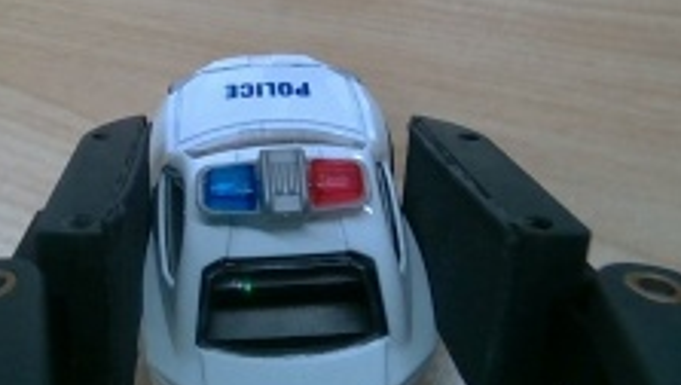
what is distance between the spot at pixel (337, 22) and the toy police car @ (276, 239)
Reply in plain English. Close to 2.9 inches.
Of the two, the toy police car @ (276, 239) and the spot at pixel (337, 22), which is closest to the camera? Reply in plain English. The toy police car @ (276, 239) is nearer.
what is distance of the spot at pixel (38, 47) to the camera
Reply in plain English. 5.3 inches.
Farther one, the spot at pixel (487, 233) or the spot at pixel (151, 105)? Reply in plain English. Probably the spot at pixel (151, 105).
